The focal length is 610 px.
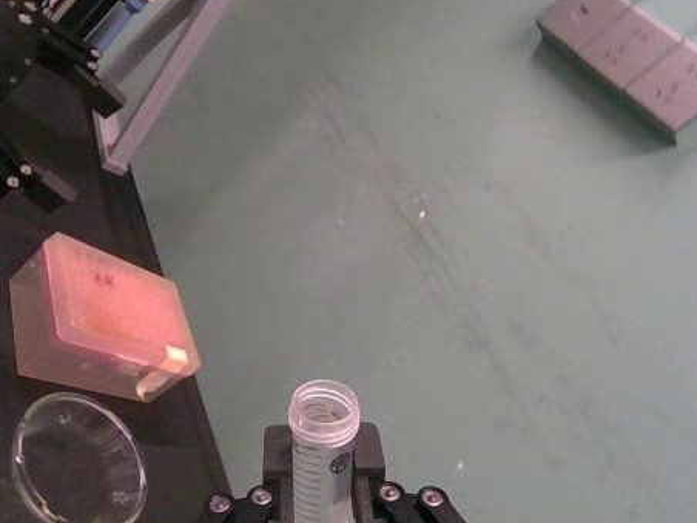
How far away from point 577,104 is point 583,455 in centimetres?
44.1

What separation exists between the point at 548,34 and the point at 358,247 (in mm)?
397

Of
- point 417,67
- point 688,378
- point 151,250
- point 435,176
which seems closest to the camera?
point 151,250

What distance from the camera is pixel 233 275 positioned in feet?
3.364

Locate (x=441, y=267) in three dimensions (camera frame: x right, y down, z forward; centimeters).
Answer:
(12.5, 0.8, 84.2)

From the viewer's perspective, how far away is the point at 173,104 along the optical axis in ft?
4.184

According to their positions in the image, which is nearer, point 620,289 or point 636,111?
point 620,289

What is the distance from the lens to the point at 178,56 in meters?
0.590

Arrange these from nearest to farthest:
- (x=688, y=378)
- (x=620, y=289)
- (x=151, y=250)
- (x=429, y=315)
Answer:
1. (x=151, y=250)
2. (x=688, y=378)
3. (x=620, y=289)
4. (x=429, y=315)

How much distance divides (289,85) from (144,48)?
48.0 centimetres

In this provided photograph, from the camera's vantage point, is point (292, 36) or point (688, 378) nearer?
point (688, 378)

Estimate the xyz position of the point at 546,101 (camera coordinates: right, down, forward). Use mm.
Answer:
(269, -220, 843)

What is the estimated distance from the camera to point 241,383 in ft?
3.119

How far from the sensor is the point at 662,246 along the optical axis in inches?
28.17

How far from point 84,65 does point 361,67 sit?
760mm

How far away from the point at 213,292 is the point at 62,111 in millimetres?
475

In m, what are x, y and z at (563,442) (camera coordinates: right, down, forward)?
(0.236, 0.199, 0.702)

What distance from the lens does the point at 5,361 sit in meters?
0.363

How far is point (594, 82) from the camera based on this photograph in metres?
0.815

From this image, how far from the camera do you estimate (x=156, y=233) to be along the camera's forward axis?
116.3 cm

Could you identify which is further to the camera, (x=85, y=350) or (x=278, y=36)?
(x=278, y=36)

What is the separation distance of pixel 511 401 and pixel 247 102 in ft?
2.390

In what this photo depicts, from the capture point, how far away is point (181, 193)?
1.164 metres
